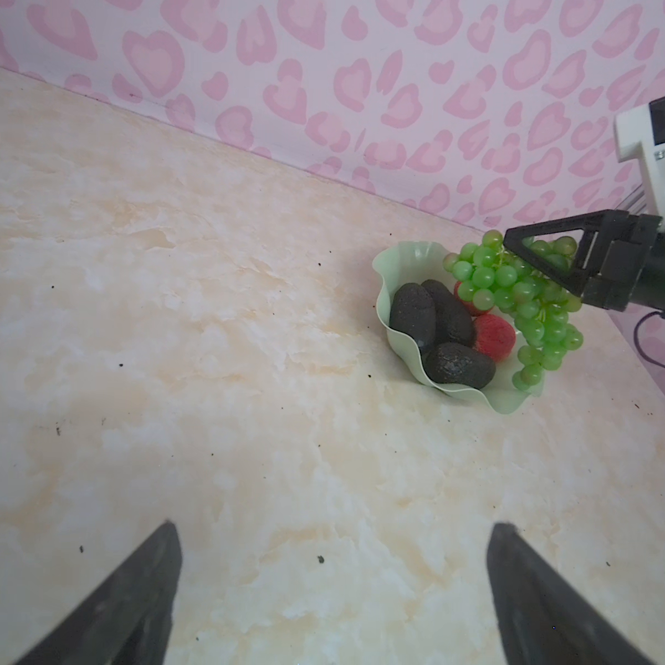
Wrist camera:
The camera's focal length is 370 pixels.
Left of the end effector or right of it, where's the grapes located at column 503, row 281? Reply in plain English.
It's right for the grapes located at column 503, row 281.
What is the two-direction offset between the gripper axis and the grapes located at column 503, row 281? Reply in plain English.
The gripper should go 0.166 m to the right and 0.032 m down.
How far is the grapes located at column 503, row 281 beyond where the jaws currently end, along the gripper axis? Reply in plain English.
It's 0.272 m.
